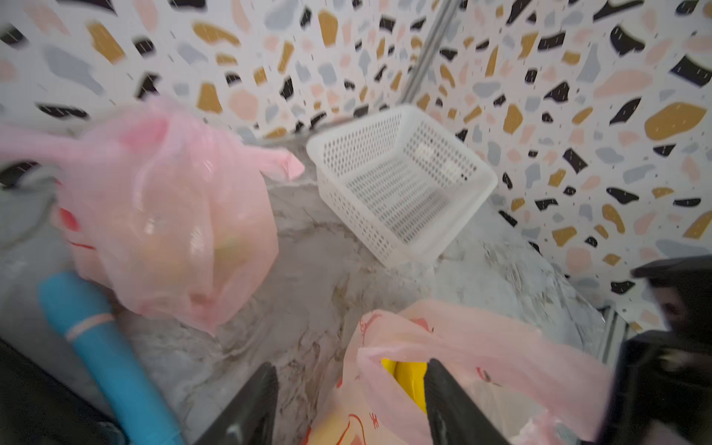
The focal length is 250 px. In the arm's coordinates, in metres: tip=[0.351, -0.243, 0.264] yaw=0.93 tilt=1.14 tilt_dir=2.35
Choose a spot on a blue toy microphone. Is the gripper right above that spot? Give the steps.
Blue toy microphone: pixel (72, 302)
Where the gripper would land: (282, 412)
Gap right in the picture ≈ -0.227 m
Gap up in the picture ≈ 0.082 m
Picture right, in the arm's axes = (cos(yaw), sin(yaw)) = (cos(0.93), sin(0.93)) = (0.598, 0.802)
Picture up, in the arm's axes = (-sin(yaw), cos(yaw)) = (-0.802, 0.598)
Move = gap right × picture right + gap up × picture up = -0.227 × (0.598, 0.802) + 0.082 × (-0.802, 0.598) = (-0.202, -0.133) m
New position = tip + move = (0.351, -0.243) + (-0.202, -0.133) = (0.149, -0.376) m
Distance to move = √((-0.202)² + (-0.133)²) = 0.242 m
Lined up (within 0.02 m)? 0.242 ≥ 0.02, so no
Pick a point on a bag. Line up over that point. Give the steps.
Bag: pixel (167, 220)
Where the gripper would land: (282, 412)
Gap right in the picture ≈ -0.134 m
Gap up in the picture ≈ 0.122 m
Picture right, in the arm's axes = (cos(yaw), sin(yaw)) = (cos(0.93), sin(0.93)) = (0.598, 0.802)
Picture up, in the arm's axes = (-sin(yaw), cos(yaw)) = (-0.802, 0.598)
Move = gap right × picture right + gap up × picture up = -0.134 × (0.598, 0.802) + 0.122 × (-0.802, 0.598) = (-0.178, -0.035) m
New position = tip + move = (0.351, -0.243) + (-0.178, -0.035) = (0.173, -0.278) m
Distance to move = √((-0.178)² + (-0.035)²) = 0.181 m
Lined up to begin with (within 0.02 m)? 0.181 ≥ 0.02, so no
